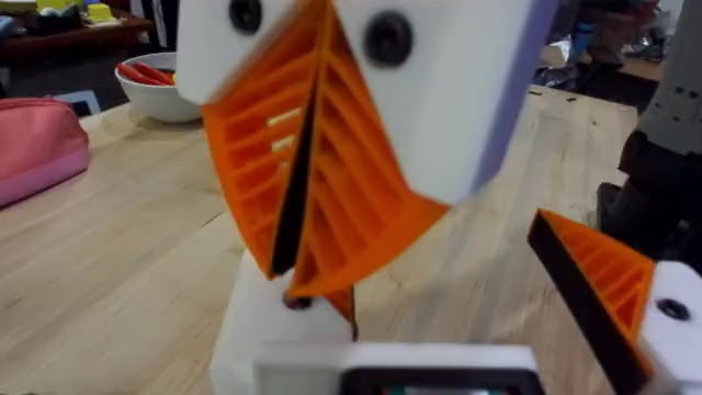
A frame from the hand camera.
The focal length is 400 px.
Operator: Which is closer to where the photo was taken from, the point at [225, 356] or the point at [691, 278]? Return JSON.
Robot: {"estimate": "point at [225, 356]"}
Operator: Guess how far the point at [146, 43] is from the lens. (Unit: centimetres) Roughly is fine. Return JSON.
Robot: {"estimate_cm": 252}
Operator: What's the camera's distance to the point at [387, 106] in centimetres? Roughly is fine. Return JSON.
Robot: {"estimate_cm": 10}
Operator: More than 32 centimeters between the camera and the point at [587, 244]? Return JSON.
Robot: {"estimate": false}
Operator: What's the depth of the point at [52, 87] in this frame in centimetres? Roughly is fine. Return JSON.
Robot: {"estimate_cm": 263}
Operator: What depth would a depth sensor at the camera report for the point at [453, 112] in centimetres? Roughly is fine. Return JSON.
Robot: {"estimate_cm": 9}
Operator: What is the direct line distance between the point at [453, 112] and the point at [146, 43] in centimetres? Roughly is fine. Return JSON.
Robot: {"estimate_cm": 293}
